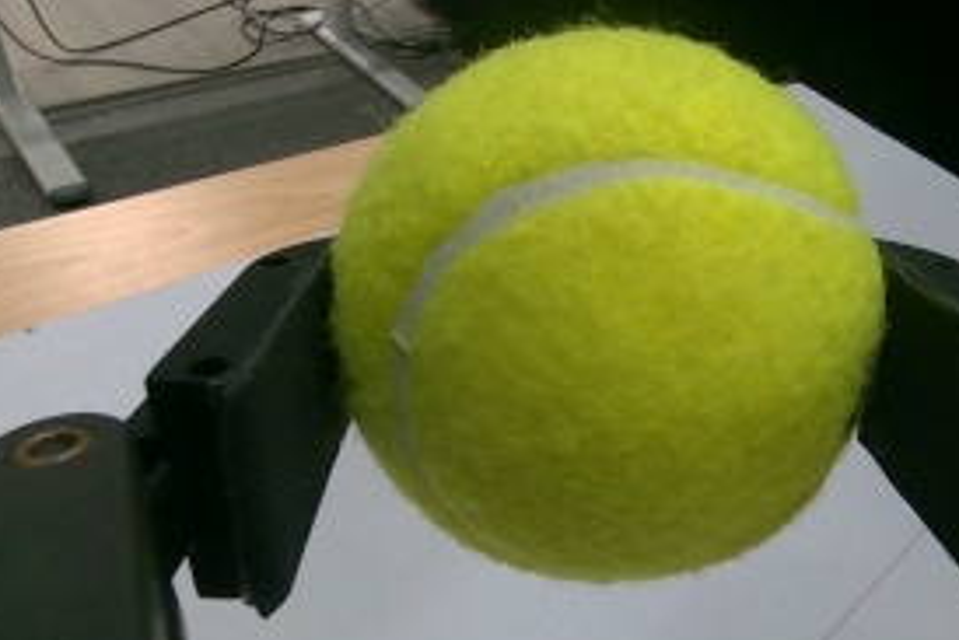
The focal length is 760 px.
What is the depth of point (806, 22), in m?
1.237
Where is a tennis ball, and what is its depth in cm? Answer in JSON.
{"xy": [607, 281], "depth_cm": 7.7}
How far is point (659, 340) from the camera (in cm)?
7.8
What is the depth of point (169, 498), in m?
0.077
